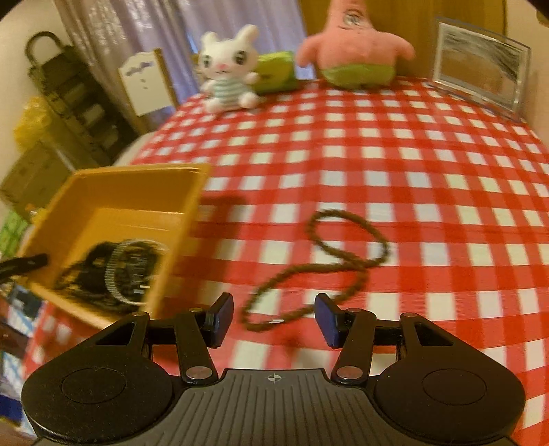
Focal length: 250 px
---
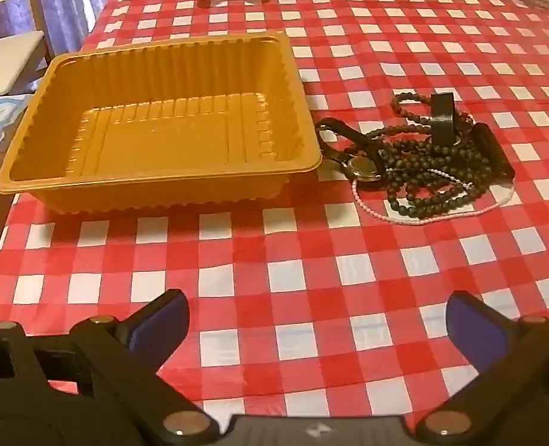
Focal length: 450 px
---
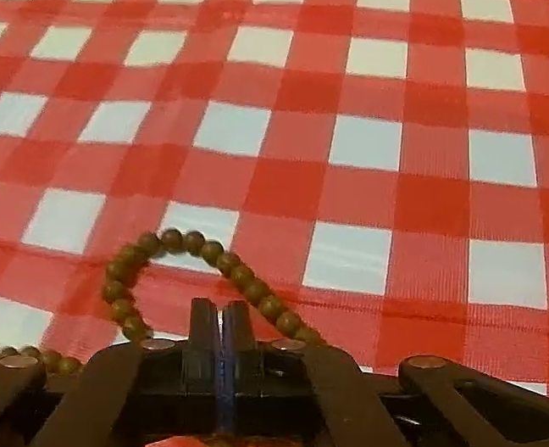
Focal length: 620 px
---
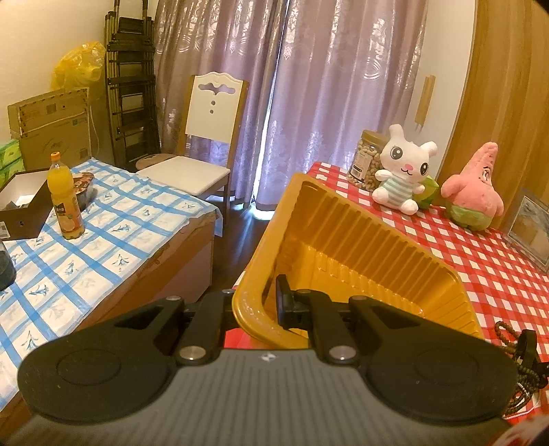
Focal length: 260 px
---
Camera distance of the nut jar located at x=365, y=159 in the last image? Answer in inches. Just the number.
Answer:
22.4
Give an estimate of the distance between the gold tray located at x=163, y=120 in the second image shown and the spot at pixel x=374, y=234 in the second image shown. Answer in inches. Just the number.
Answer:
9.9
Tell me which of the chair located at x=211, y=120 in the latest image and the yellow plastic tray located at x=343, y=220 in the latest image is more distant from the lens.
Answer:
chair
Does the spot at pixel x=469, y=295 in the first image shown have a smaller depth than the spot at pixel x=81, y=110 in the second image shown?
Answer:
yes
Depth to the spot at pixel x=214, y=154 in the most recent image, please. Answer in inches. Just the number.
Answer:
67.3
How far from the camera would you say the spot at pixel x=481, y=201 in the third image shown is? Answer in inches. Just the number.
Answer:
8.9
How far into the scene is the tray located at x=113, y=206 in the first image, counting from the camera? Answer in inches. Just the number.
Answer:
13.7
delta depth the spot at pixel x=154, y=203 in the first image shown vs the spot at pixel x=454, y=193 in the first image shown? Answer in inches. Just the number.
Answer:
3.2
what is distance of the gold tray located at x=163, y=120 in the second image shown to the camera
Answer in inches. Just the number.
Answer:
18.0
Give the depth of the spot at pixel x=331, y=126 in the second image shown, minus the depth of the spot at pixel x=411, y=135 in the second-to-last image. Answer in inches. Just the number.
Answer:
5.7
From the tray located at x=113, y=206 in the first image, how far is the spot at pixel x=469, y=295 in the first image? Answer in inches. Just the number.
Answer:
18.7
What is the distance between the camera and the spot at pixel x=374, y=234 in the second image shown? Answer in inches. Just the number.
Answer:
14.5
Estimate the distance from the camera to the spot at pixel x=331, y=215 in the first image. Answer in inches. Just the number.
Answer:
10.8
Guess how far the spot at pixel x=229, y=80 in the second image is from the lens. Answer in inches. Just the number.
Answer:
18.6
